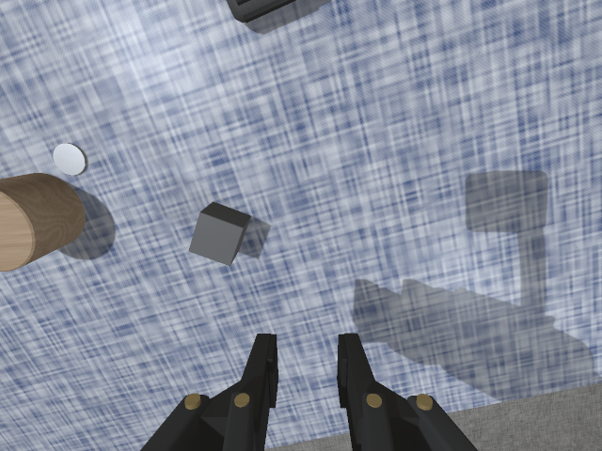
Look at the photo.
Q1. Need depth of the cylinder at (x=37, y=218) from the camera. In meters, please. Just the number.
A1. 0.185

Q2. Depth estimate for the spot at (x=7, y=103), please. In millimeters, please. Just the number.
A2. 203

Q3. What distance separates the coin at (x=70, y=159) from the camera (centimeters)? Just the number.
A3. 21.1

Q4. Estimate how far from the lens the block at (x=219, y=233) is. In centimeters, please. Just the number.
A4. 19.7

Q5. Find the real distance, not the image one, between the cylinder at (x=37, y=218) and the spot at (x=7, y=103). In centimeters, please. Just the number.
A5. 8.5

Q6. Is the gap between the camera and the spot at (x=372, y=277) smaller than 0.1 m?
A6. no

